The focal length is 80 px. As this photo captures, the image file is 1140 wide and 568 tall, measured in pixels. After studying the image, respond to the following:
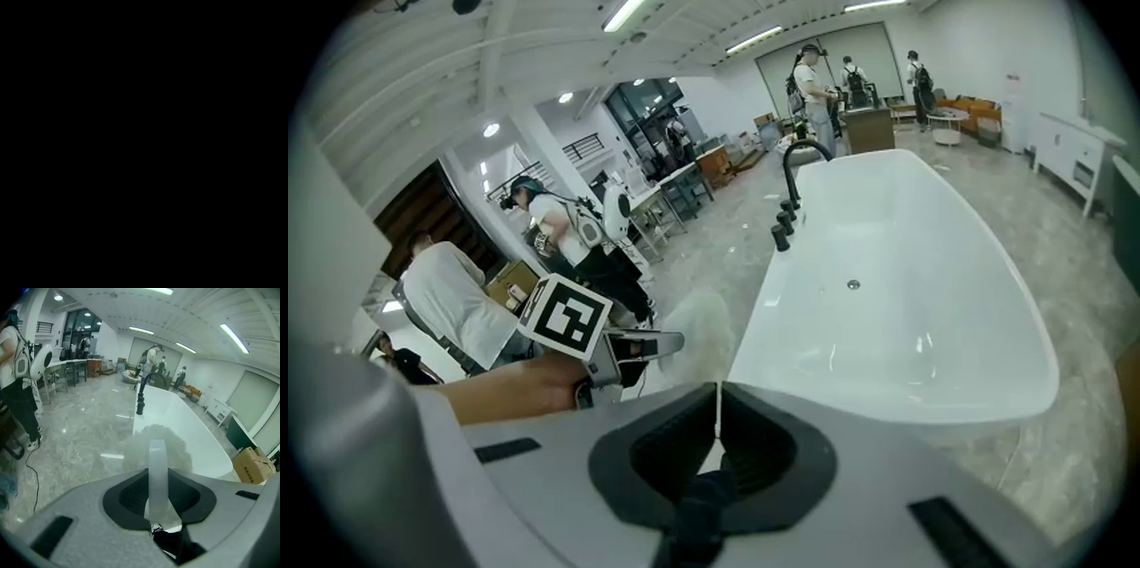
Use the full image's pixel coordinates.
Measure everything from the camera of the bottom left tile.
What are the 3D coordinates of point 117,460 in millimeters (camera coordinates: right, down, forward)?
(-249, 348, 883)

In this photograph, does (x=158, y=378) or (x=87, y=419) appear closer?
(x=87, y=419)

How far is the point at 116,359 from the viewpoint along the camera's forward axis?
4415 mm

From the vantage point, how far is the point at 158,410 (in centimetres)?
147.5

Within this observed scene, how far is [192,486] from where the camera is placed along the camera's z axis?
2.17 inches

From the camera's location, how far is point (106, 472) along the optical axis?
0.761 metres

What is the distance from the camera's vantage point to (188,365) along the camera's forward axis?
4377 mm

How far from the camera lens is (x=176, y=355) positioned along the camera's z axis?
161.54 inches

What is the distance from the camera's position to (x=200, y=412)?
287.6 centimetres

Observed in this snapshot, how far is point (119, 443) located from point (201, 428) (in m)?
0.975

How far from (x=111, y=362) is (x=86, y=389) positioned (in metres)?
3.687

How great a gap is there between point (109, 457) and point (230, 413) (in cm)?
370.1

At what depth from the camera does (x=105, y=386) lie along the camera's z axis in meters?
2.478

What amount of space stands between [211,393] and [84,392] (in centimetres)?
505.0

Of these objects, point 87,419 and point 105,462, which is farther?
point 87,419

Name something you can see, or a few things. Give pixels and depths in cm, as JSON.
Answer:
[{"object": "black faucet", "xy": [140, 400], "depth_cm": 60.6}, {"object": "pale handle", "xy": [156, 471], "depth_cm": 8.8}]

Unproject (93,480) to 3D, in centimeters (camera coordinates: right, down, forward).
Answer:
(-45.2, 48.7, 67.8)

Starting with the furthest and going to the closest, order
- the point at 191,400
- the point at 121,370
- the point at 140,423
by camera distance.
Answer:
1. the point at 121,370
2. the point at 191,400
3. the point at 140,423
